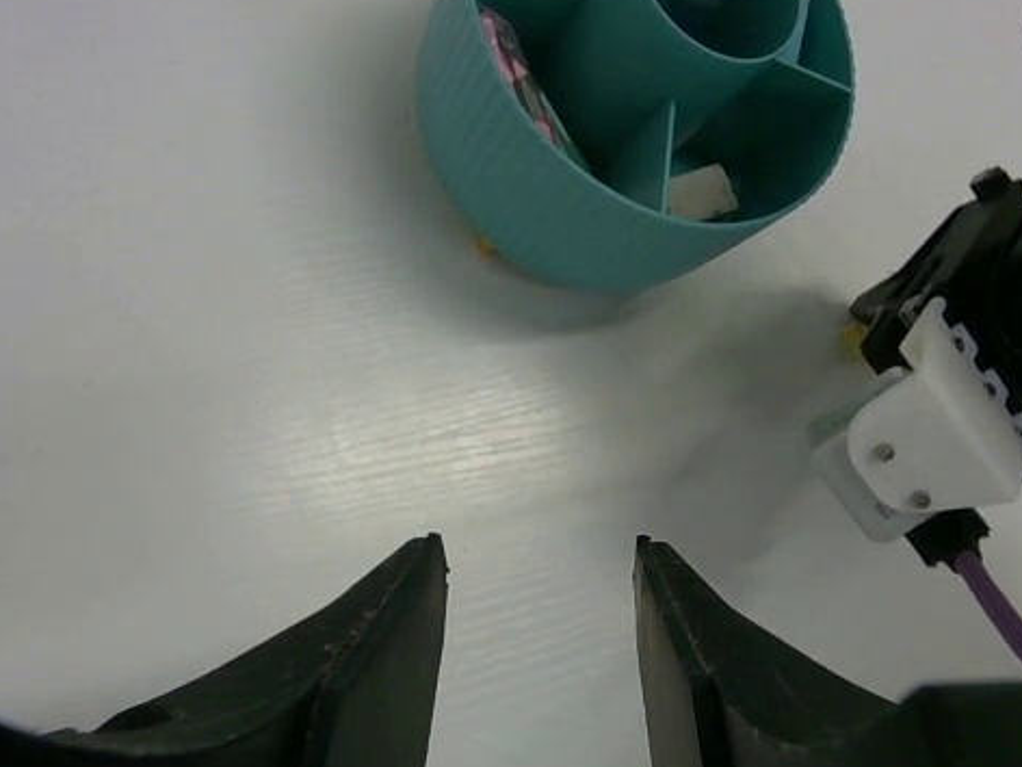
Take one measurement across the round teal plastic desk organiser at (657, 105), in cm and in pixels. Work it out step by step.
Actual size ≈ 15.7 cm
Opposite edges: (418, 113), (849, 113)
Size in pixels = 849 - 418 = 431 px
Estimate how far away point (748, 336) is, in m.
0.388
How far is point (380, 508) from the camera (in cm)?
30.9
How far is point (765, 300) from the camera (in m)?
0.396
